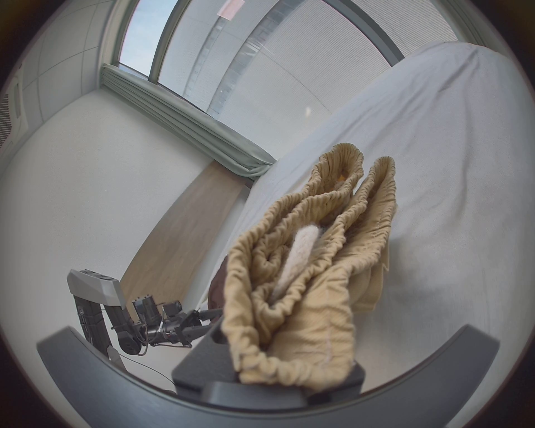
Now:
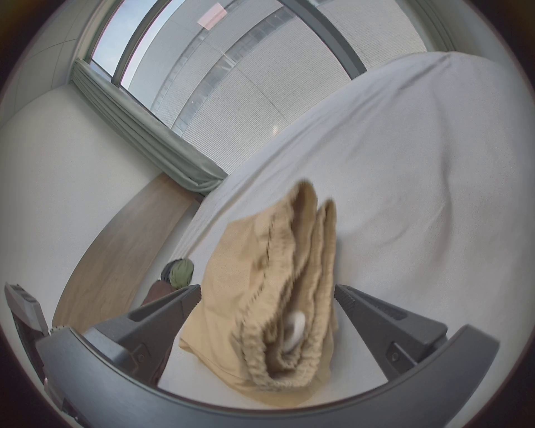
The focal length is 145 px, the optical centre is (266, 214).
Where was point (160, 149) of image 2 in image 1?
[210, 139]
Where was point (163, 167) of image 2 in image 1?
[214, 155]
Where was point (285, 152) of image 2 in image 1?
[345, 141]
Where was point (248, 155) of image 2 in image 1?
[295, 140]
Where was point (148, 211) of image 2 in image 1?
[206, 196]
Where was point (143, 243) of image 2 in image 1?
[203, 225]
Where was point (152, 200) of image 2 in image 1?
[208, 186]
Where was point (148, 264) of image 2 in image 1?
[209, 242]
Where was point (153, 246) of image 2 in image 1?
[213, 227]
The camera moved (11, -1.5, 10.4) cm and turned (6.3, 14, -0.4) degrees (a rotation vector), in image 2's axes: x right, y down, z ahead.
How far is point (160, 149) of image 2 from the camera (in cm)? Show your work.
In image 1: (210, 139)
Lens distortion: too large to triangulate
Depth ≈ 96.8 cm
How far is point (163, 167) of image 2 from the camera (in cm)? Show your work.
In image 1: (214, 155)
Lens distortion: too large to triangulate
Depth ≈ 104.9 cm
